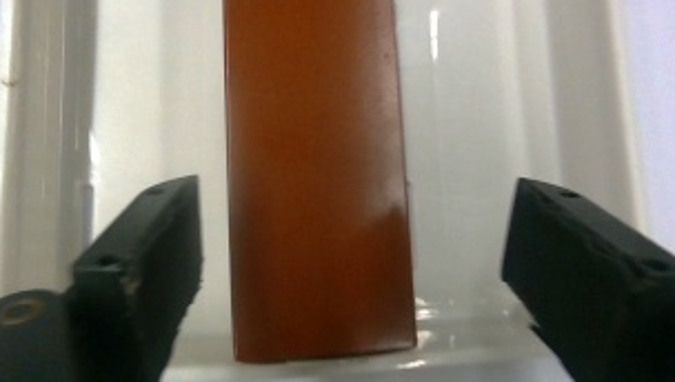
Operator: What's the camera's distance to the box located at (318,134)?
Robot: Roughly 0.129 m
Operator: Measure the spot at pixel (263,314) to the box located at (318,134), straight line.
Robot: Roughly 0.049 m
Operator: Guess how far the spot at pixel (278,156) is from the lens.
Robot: Roughly 0.126 m
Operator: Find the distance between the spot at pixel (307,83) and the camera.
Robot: Roughly 0.129 m
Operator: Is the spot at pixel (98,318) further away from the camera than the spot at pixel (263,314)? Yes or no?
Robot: No
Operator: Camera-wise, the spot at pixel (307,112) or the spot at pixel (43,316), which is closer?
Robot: The spot at pixel (43,316)
